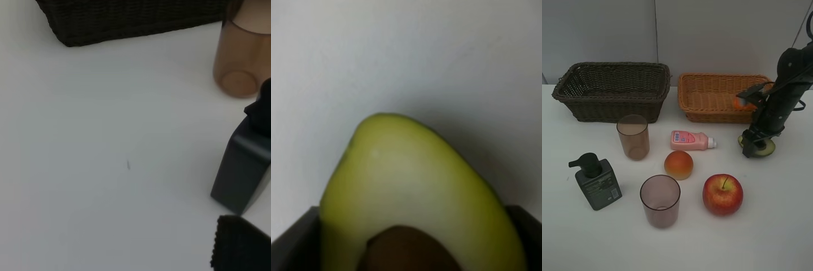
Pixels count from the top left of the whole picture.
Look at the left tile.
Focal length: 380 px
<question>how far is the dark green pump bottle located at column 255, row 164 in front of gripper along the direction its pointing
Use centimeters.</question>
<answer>14.9 centimeters</answer>
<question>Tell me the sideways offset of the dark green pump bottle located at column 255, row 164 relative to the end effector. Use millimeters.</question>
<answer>Right 115 millimeters</answer>
